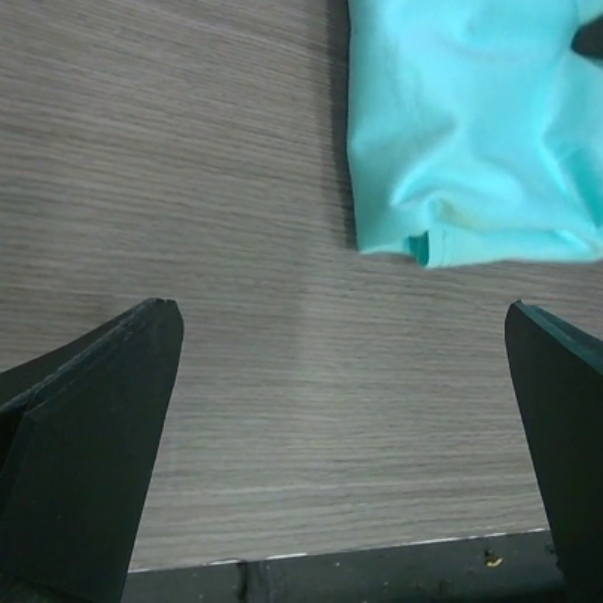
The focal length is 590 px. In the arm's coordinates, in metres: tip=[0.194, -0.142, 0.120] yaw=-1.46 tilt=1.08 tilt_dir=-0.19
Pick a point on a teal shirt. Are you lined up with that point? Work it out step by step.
Teal shirt: at (495, 145)
Spot straight below the gripper: (221, 320)
Offset right in the picture: about 0.125 m
Offset up in the picture: about 0.085 m
Picture right, in the arm's axes = (cos(yaw), sin(yaw)) = (cos(-1.46), sin(-1.46)) = (0.111, -0.994)
Picture up, in the arm's axes = (-sin(yaw), cos(yaw)) = (0.994, 0.111)
Move = offset right * picture right + offset up * picture up = 0.125 * (0.111, -0.994) + 0.085 * (0.994, 0.111) = (0.098, -0.115) m
Goal = tip + move = (0.194, -0.142) + (0.098, -0.115) = (0.292, -0.257) m
Length of the move = sqrt(0.098^2 + (-0.115)^2) = 0.151 m
Lined up (within 0.02 m)? 0.151 >= 0.02, so no
